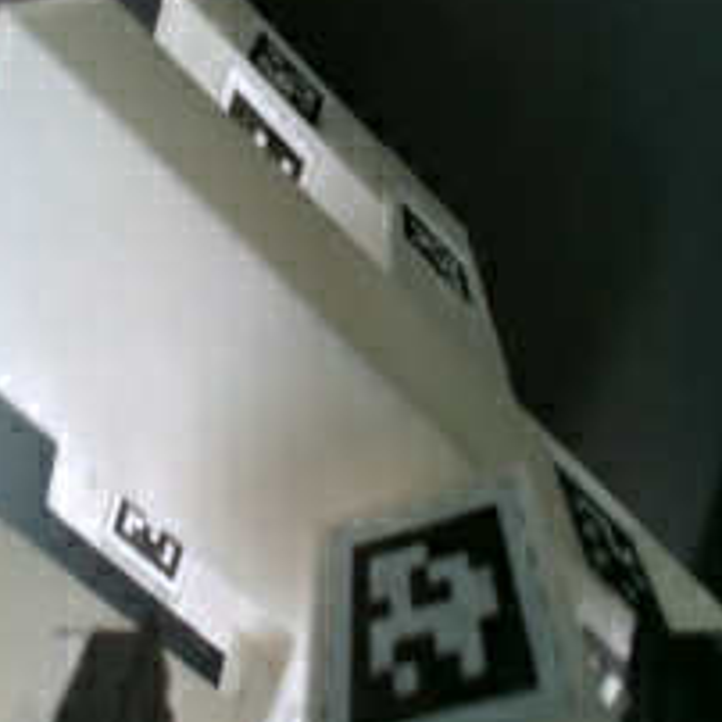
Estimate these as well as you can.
Operator: Which is the far one, the spot at pixel (470,713) or the spot at pixel (155,198)?
Robot: The spot at pixel (155,198)
Operator: I'd like the distance from the camera to the spot at pixel (430,605). Measure in centimetres.
Robot: Around 6.8 cm
Operator: In this picture, how far from the camera is the spot at pixel (66,73) in centimetres?
Robot: Around 7.5 cm
Operator: What's the length of the vector from the spot at pixel (155,198) to the spot at pixel (76,555) in centimetres?
Robot: Around 16.2 cm
Operator: Out of the spot at pixel (480,659) and the spot at pixel (76,555), which one is the farther away?
Robot: The spot at pixel (76,555)
Operator: depth from camera for the spot at pixel (352,212)
Measure in centimetres.
Robot: Around 14.8 cm
Operator: Give me the direct distance from the spot at pixel (430,605) to the spot at pixel (352,212). Measure in centimetres.
Robot: Around 9.0 cm
